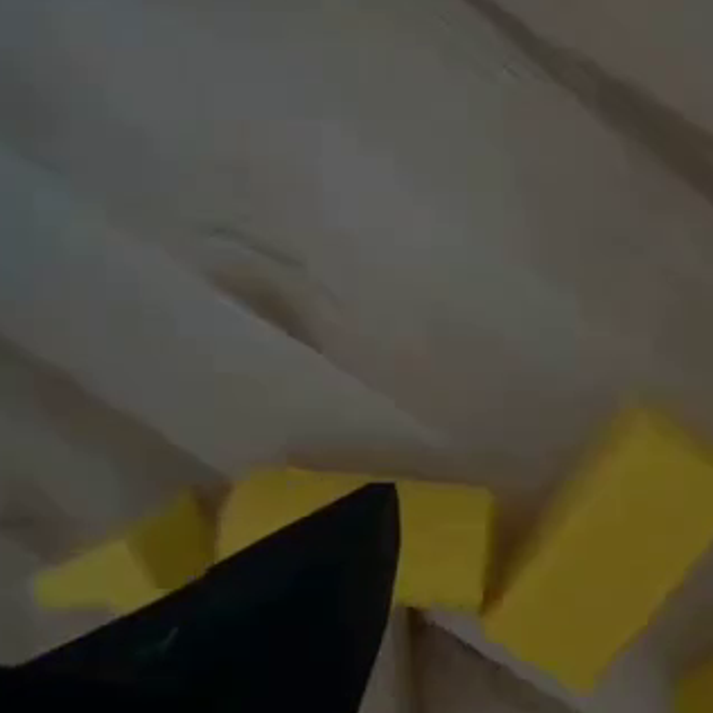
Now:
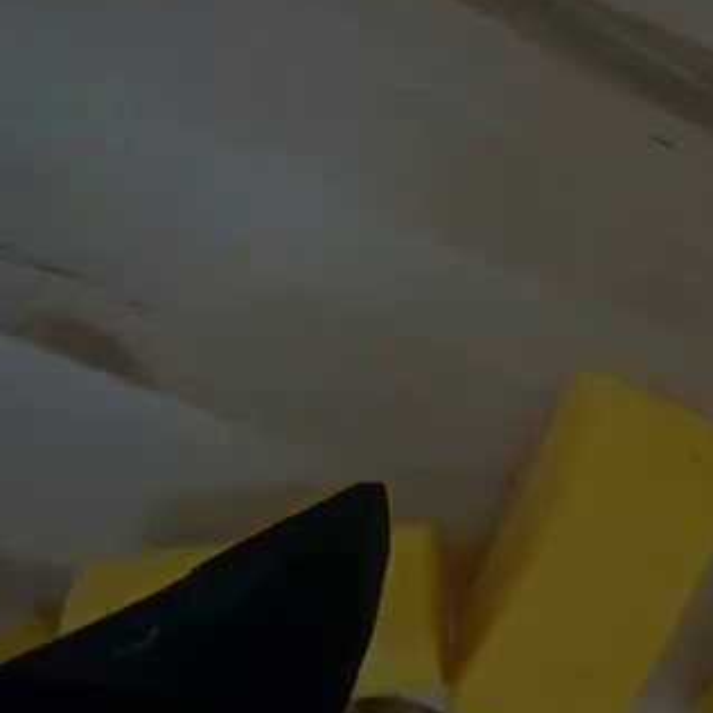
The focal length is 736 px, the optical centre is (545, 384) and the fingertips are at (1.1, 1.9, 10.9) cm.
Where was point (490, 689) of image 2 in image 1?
[516, 617]
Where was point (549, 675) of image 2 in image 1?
[561, 615]
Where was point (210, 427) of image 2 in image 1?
[352, 388]
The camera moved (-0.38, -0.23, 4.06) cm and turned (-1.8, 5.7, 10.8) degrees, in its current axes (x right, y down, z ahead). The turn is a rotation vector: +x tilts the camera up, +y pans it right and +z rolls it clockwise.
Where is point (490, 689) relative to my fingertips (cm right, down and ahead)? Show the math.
Match in image 1: (516, 617)
Lens distortion: small
Without the rotation = (516, 617) rotated by (1.8, -5.7, -10.8) degrees = (485, 601)
Parallax in y = 601 - 689 = -88 px
Pixels from centre = 601 - 384 = 217 px
Depth = (focal length * move down - pixels from centre * move ahead) / parallax = (736 * (-0.23) - 217 * 4.06) / (-88) = (-169.28 - 881.02) / (-88) = -1050.3 / (-88) = 11.9 cm
Right of the camera = (x - centre x) * depth / focal length = (490 - 545) * 11.9 / 736 = -0.9 cm
Down from the camera = (y - centre y) * depth / focal length = (689 - 384) * 11.9 / 736 = 4.9 cm
Offset = (right, down, depth) - fingertips = (-0.9, 4.9, 11.9) - (1.1, 1.9, 10.9) = (-2.0, 3.0, 1.0) cm
Would closing now pinch that exact spot? no
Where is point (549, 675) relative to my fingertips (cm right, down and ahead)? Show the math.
Match in image 1: (561, 615)
Lens distortion: small
Without the rotation = (561, 615) rotated by (1.8, -5.7, -10.8) degrees = (529, 590)
Parallax in y = 590 - 675 = -85 px
Pixels from centre = 590 - 384 = 206 px
Depth = (focal length * move down - pixels from centre * move ahead) / parallax = (736 * (-0.23) - 206 * 4.06) / (-85) = (-169.28 - 836.36) / (-85) = -1005.64 / (-85) = 11.8 cm
Right of the camera = (x - centre x) * depth / focal length = (549 - 545) * 11.8 / 736 = 0.1 cm
Down from the camera = (y - centre y) * depth / focal length = (675 - 384) * 11.8 / 736 = 4.7 cm
Offset = (right, down, depth) - fingertips = (0.1, 4.7, 11.8) - (1.1, 1.9, 10.9) = (-1.0, 2.8, 0.9) cm
Would closing now pinch that exact spot? no
